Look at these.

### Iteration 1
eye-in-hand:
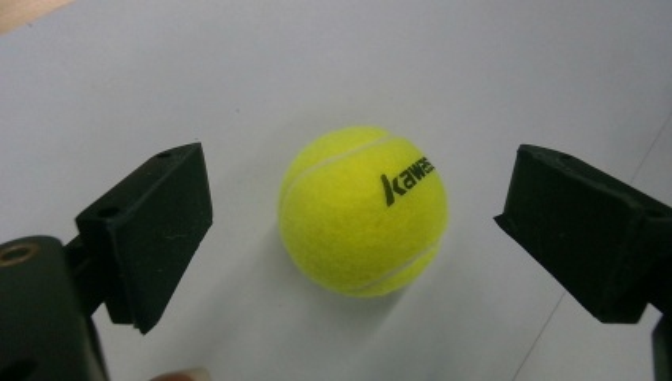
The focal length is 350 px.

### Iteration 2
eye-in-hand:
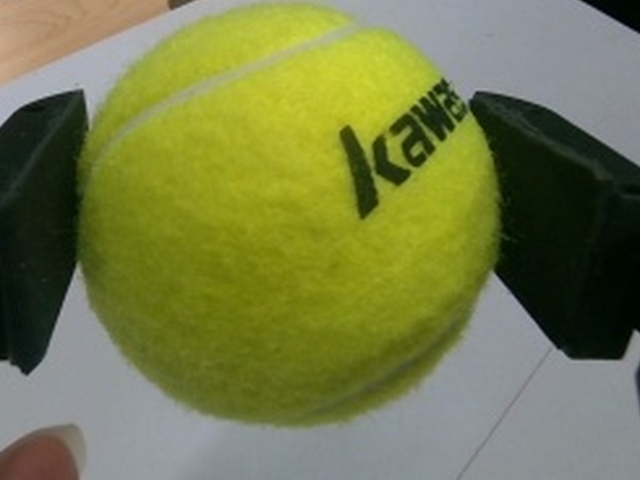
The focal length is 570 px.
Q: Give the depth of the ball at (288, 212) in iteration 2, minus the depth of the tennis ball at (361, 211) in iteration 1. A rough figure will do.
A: -3 cm
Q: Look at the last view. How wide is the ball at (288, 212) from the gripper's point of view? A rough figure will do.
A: 7 cm
